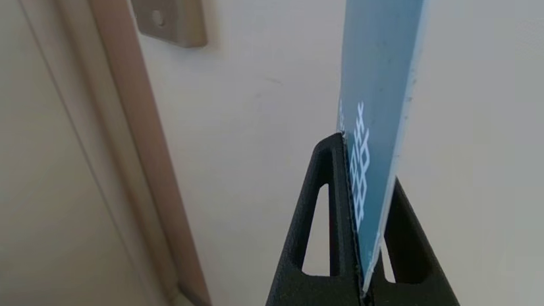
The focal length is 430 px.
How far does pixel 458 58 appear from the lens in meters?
0.216

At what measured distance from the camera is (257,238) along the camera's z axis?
0.481 meters

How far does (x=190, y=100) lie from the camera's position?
16.91 inches

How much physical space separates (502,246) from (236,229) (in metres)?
0.314

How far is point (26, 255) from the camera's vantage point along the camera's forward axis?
75.4 centimetres

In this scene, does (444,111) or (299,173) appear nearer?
(444,111)

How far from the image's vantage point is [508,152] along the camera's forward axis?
0.729 ft

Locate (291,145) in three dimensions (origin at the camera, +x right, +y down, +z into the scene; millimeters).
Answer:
(16, -6, 352)

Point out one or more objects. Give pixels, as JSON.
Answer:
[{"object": "sign", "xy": [383, 65]}]

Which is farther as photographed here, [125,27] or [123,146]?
[123,146]

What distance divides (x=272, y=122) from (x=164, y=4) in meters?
0.125

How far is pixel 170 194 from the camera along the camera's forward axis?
35.07 inches

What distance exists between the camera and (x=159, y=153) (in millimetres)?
826

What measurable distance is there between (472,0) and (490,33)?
1.8 cm

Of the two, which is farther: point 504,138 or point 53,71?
point 53,71

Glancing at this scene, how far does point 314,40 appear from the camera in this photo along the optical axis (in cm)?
27.8

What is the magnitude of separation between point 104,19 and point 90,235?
1.301 feet

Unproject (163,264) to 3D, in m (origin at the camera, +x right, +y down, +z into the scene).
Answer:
(-0.271, 0.278, 1.078)
